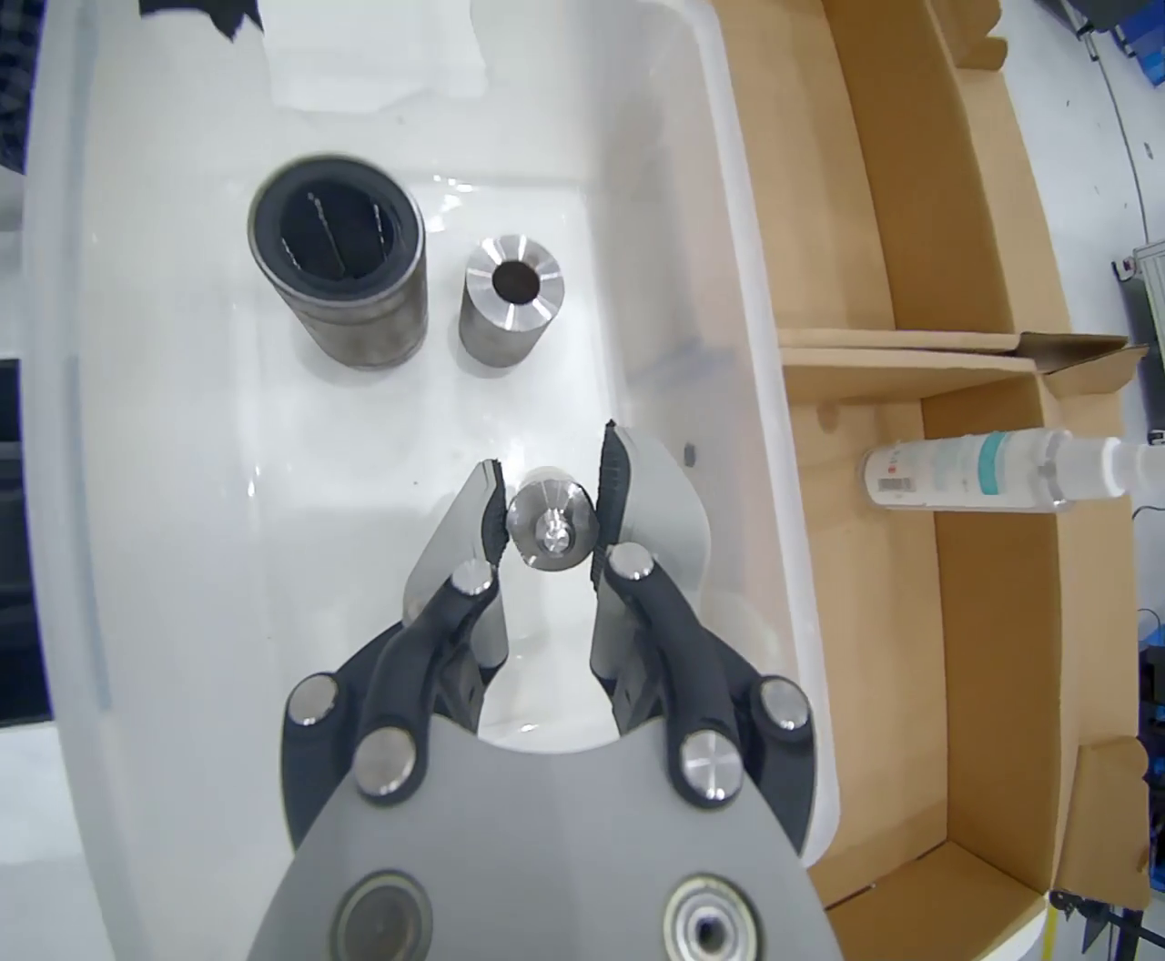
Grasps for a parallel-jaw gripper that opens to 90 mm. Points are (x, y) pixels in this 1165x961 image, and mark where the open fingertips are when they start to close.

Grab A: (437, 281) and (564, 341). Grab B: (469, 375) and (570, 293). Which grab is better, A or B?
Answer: B

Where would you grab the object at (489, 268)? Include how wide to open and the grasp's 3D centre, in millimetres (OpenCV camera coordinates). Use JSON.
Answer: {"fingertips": [[485, 222], [503, 404]], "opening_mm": 83, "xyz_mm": [-30, -67, 193]}

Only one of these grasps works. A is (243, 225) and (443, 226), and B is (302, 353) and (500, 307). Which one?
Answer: A

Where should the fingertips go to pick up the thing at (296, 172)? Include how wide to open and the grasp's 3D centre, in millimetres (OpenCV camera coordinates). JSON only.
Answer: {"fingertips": [[246, 297], [451, 252]], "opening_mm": 74, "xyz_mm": [-77, -70, 160]}

